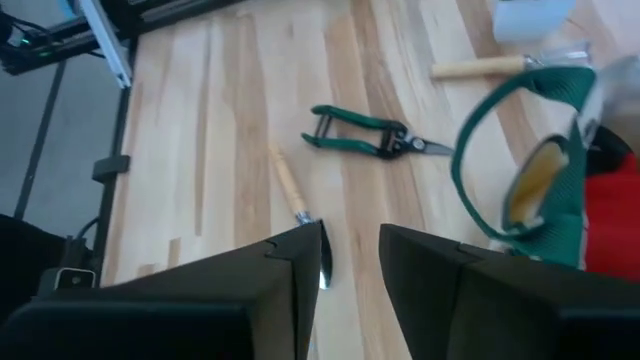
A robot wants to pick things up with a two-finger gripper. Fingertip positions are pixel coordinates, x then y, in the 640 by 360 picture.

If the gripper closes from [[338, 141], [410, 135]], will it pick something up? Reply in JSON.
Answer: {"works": false, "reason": "too_narrow"}

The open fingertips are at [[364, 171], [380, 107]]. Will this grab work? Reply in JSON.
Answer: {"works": true}

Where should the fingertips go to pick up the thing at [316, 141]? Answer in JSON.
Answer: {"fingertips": [[356, 161], [373, 112]]}

